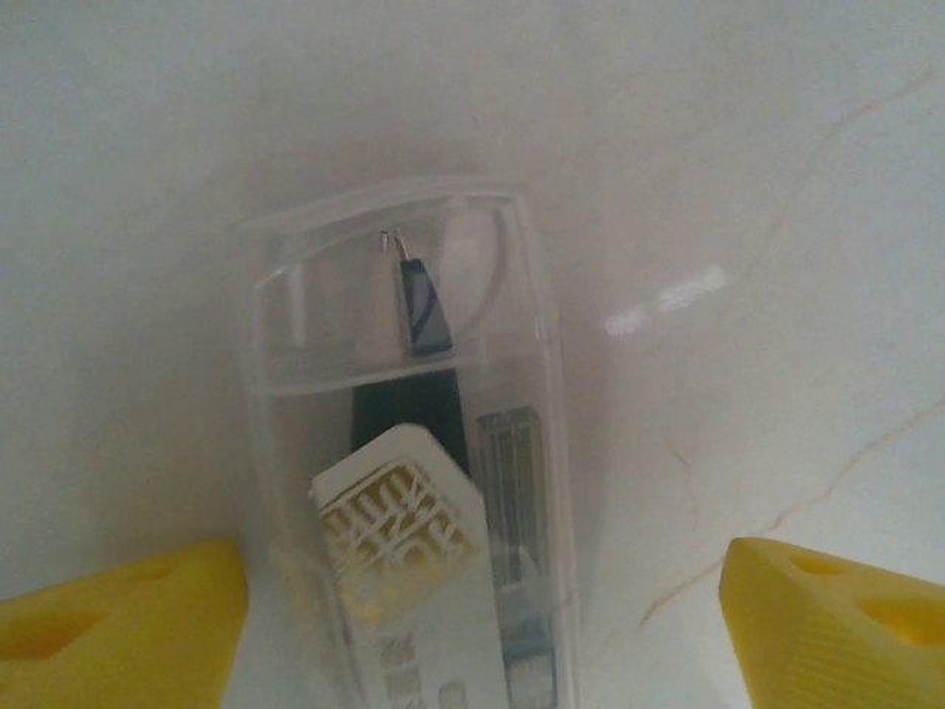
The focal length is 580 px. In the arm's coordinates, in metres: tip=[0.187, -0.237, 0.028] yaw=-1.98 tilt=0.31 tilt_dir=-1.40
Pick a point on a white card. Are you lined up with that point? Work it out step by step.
White card: pixel (406, 548)
Spot straight below the gripper: (483, 569)
Gap right in the image: about -0.013 m
Gap up in the image: about 0.012 m
Image right, in the arm's axes = (cos(yaw), sin(yaw)) = (cos(-1.98), sin(-1.98)) = (-0.398, -0.917)
Image up, in the arm's axes = (-sin(yaw), cos(yaw)) = (0.917, -0.398)
Move = gap right * image right + gap up * image up = -0.013 * (-0.398, -0.917) + 0.012 * (0.917, -0.398) = (0.016, 0.007) m
Target = tip + move = (0.187, -0.237) + (0.016, 0.007) = (0.203, -0.230) m
Distance to move = sqrt(0.016^2 + 0.007^2) = 0.017 m
Lined up (within 0.02 m)? 0.017 < 0.02, so yes
